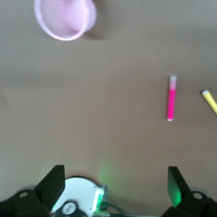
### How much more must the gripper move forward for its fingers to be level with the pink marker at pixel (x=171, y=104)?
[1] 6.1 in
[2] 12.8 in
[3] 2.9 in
[2] 12.8 in

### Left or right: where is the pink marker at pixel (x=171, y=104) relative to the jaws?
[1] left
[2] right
[2] right

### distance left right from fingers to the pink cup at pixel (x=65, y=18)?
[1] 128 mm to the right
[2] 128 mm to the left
[2] 128 mm to the left

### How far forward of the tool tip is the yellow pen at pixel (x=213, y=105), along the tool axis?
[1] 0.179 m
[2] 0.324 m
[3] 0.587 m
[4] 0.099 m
[2] 0.324 m

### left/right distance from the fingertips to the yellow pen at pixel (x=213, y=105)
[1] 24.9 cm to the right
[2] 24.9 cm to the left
[1] 24.9 cm to the right

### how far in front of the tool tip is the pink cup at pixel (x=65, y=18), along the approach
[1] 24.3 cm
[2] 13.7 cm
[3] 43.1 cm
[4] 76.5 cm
[1] 24.3 cm

